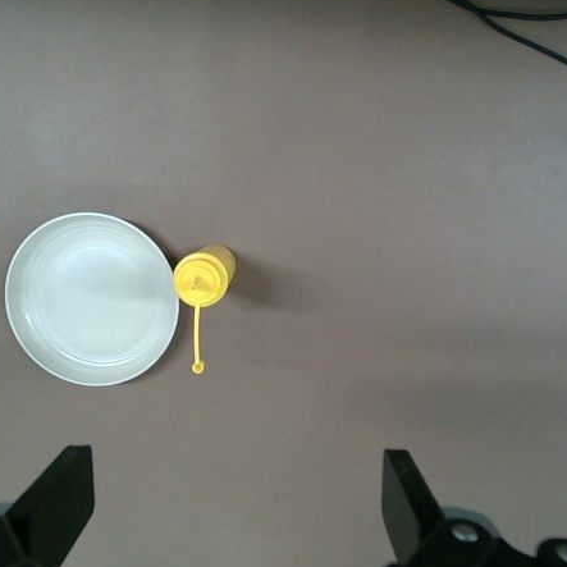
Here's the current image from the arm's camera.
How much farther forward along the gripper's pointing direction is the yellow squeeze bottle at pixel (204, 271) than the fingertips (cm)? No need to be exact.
26 centimeters
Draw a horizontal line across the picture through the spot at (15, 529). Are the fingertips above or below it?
above
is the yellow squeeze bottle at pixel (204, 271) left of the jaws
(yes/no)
yes
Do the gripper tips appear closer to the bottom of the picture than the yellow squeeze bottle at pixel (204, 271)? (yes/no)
yes
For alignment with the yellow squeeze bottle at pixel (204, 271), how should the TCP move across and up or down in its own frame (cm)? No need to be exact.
5 centimeters left, 4 centimeters up
